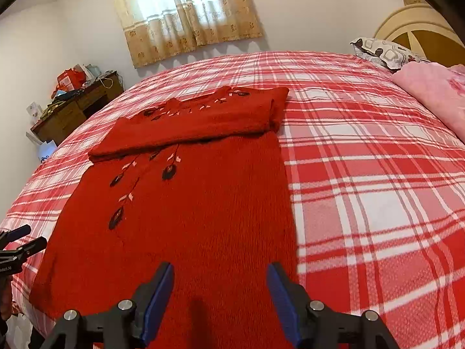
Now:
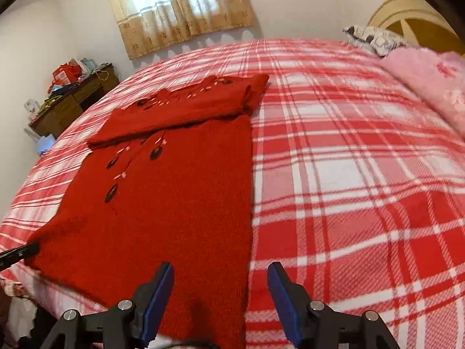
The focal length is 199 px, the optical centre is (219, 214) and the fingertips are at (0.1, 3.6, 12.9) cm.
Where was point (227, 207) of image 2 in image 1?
[258, 242]
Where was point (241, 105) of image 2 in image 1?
[267, 121]
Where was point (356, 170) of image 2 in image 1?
[400, 205]
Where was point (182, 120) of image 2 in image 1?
[196, 134]
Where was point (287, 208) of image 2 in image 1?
[337, 253]
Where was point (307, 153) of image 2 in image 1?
[349, 183]
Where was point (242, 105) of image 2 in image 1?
[268, 121]
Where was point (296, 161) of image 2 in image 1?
[339, 193]
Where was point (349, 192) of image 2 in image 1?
[397, 232]
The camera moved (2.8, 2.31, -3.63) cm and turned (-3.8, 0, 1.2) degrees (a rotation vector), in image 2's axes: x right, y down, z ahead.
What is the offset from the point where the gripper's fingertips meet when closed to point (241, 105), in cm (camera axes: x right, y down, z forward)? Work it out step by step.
In image 1: (267, 121)
Lens distortion: too large to triangulate
Depth by eye ≈ 26.1 cm
Right of the camera ≈ 3.2 cm
Down from the camera ≈ -16.0 cm
From the fingertips = (right, down, depth) - fingertips = (3.2, -16.0, 26.1) - (0.1, 3.6, 12.9) = (3.1, -19.6, 13.2) cm
Between the fingers? no
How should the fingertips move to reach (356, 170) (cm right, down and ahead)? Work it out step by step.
In image 1: (400, 205)
Lens distortion: too large to triangulate
Depth by eye ≈ 15.9 cm
Right of the camera ≈ 13.6 cm
Down from the camera ≈ -4.3 cm
From the fingertips = (right, down, depth) - fingertips = (13.6, -4.3, 15.9) - (0.1, 3.6, 12.9) = (13.5, -7.9, 3.0) cm
Between the fingers? no
